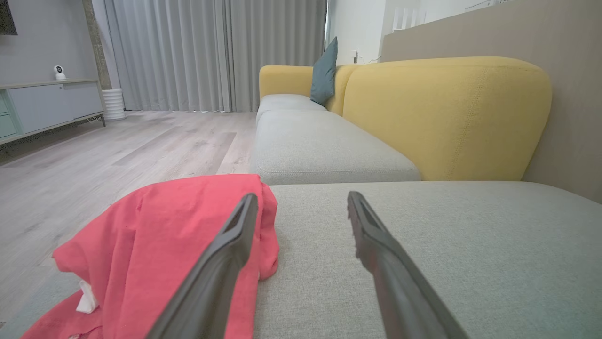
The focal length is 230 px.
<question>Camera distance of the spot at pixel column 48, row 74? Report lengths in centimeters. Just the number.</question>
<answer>209.4</answer>
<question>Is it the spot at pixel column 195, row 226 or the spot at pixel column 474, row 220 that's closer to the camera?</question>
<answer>spot at pixel column 195, row 226</answer>
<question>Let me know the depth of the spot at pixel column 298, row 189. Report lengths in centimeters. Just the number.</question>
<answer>49.2</answer>
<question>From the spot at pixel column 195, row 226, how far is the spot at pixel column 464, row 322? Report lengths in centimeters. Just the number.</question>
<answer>29.4</answer>
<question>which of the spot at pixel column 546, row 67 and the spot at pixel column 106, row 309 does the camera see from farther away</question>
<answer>spot at pixel column 546, row 67</answer>
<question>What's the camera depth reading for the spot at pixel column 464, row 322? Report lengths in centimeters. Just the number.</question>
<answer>22.4</answer>
